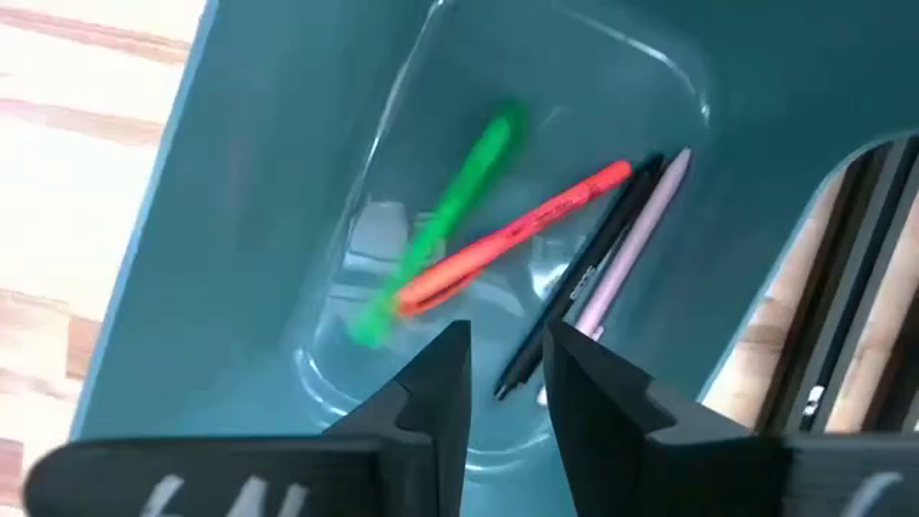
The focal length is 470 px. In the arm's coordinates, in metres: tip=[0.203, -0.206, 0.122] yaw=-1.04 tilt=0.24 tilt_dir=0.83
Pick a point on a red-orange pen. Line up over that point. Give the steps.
Red-orange pen: pixel (519, 236)
Going straight down, the gripper lands at: (507, 260)
Gap right in the image ≈ 0.005 m
Gap up in the image ≈ 0.013 m
Image right, in the arm's axes = (cos(yaw), sin(yaw)) = (cos(-1.04), sin(-1.04)) = (0.506, -0.862)
Image up, in the arm's axes = (-sin(yaw), cos(yaw)) = (0.862, 0.506)
Move = gap right × image right + gap up × image up = 0.005 × (0.506, -0.862) + 0.013 × (0.862, 0.506) = (0.014, 0.002) m
Target = tip + move = (0.203, -0.206) + (0.014, 0.002) = (0.217, -0.204) m
Distance to move = √(0.014² + 0.002²) = 0.014 m
Lined up before moving (within 0.02 m)? 0.014 < 0.02, so yes
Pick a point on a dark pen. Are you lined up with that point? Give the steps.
Dark pen: pixel (583, 264)
Going straight down, the gripper lands at: (507, 260)
Gap right in the image ≈ 0.038 m
Gap up in the image ≈ -0.002 m
Image right, in the arm's axes = (cos(yaw), sin(yaw)) = (cos(-1.04), sin(-1.04)) = (0.506, -0.862)
Image up, in the arm's axes = (-sin(yaw), cos(yaw)) = (0.862, 0.506)
Move = gap right × image right + gap up × image up = 0.038 × (0.506, -0.862) + (-0.002) × (0.862, 0.506) = (0.018, -0.034) m
Target = tip + move = (0.203, -0.206) + (0.018, -0.034) = (0.221, -0.240) m
Distance to move = √(0.018² + (-0.034)²) = 0.038 m
Lined up (within 0.02 m)? 0.038 ≥ 0.02, so no
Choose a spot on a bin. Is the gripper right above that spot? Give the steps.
Bin: pixel (259, 216)
Going straight down, the gripper lands at: (507, 260)
Gap right in the image ≈ -0.093 m
Gap up in the image ≈ 0.026 m
Image right, in the arm's axes = (cos(yaw), sin(yaw)) = (cos(-1.04), sin(-1.04)) = (0.506, -0.862)
Image up, in the arm's axes = (-sin(yaw), cos(yaw)) = (0.862, 0.506)
Move = gap right × image right + gap up × image up = -0.093 × (0.506, -0.862) + 0.026 × (0.862, 0.506) = (-0.025, 0.093) m
Target = tip + move = (0.203, -0.206) + (-0.025, 0.093) = (0.178, -0.113) m
Distance to move = √((-0.025)² + 0.093²) = 0.096 m
Lined up (within 0.02 m)? 0.096 ≥ 0.02, so no
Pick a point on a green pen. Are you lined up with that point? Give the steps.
Green pen: pixel (447, 229)
Going straight down, the gripper lands at: (507, 260)
Gap right in the image ≈ -0.031 m
Gap up in the image ≈ 0.017 m
Image right, in the arm's axes = (cos(yaw), sin(yaw)) = (cos(-1.04), sin(-1.04)) = (0.506, -0.862)
Image up, in the arm's axes = (-sin(yaw), cos(yaw)) = (0.862, 0.506)
Move = gap right × image right + gap up × image up = -0.031 × (0.506, -0.862) + 0.017 × (0.862, 0.506) = (-0.001, 0.035) m
Target = tip + move = (0.203, -0.206) + (-0.001, 0.035) = (0.202, -0.171) m
Distance to move = √((-0.001)² + 0.035²) = 0.035 m
Lined up (within 0.02 m)? 0.035 ≥ 0.02, so no
